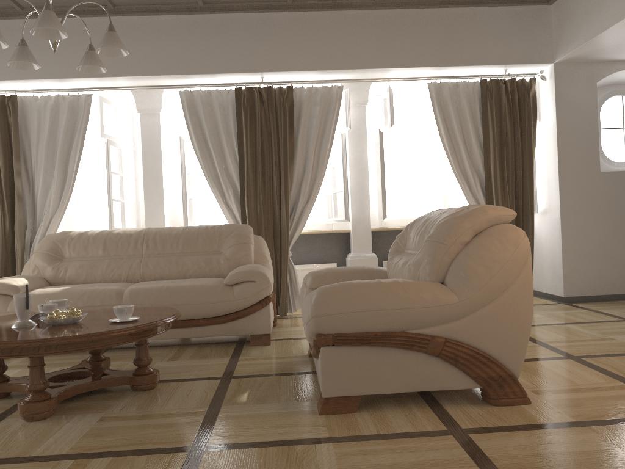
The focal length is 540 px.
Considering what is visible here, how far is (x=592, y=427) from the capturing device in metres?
2.08

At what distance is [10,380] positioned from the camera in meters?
2.87

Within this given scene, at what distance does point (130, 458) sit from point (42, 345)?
28.9 inches

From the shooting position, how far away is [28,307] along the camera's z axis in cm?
270

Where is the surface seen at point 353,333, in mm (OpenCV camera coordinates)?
(175, 429, 2340)

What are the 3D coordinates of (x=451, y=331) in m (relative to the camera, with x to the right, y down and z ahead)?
(0.61, 0.43, 2.37)

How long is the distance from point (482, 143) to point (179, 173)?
318cm

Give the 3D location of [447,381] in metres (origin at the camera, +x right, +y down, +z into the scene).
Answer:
(0.59, 0.65, 2.37)

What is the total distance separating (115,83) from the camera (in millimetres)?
5181

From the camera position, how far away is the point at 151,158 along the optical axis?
553 centimetres

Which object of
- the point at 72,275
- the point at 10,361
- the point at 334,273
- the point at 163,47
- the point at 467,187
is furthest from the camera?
the point at 467,187

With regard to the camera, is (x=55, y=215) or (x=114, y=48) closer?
(x=114, y=48)

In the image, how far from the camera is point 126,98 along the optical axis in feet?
18.8

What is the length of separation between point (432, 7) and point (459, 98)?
890 mm

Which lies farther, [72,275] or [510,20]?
[510,20]

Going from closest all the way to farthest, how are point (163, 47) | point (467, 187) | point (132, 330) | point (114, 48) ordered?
point (132, 330), point (114, 48), point (163, 47), point (467, 187)

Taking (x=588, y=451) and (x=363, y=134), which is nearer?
(x=588, y=451)

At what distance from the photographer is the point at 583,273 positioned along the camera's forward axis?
5202 mm

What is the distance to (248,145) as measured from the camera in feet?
16.7

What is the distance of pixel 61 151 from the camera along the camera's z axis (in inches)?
201

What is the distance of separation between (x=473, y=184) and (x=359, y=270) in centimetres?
245

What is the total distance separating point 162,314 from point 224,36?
3.09m

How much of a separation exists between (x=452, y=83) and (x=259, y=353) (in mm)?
3309
